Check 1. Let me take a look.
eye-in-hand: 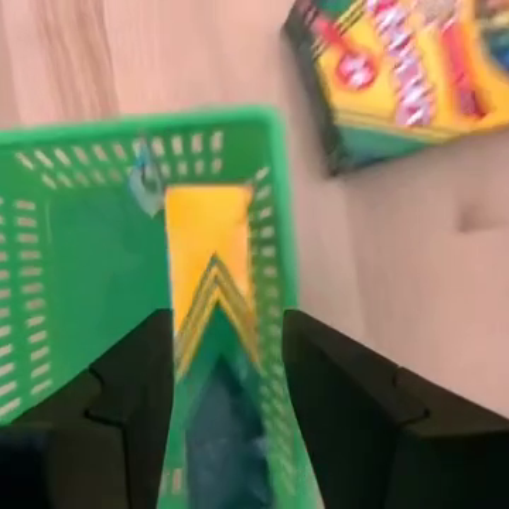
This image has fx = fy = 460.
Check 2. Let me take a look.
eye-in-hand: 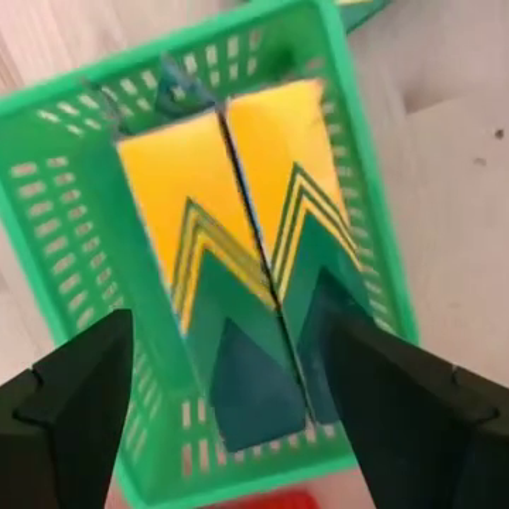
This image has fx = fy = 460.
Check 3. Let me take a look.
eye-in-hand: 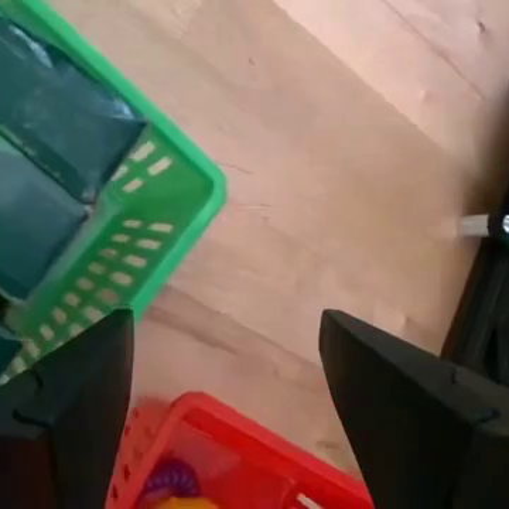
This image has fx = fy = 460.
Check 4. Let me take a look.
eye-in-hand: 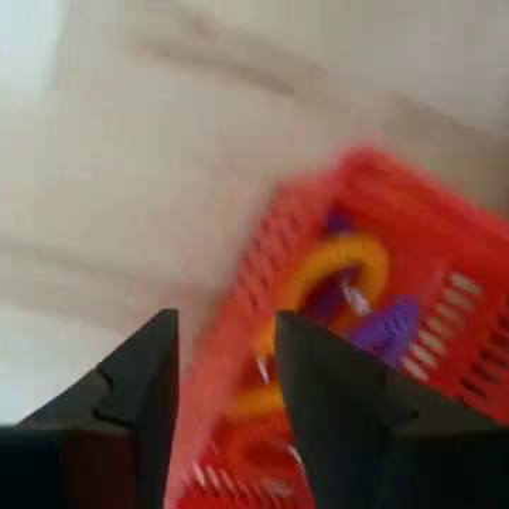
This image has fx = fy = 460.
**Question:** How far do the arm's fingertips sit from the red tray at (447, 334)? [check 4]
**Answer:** ~125 mm.

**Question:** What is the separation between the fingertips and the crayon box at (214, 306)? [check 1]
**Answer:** ~7 mm.

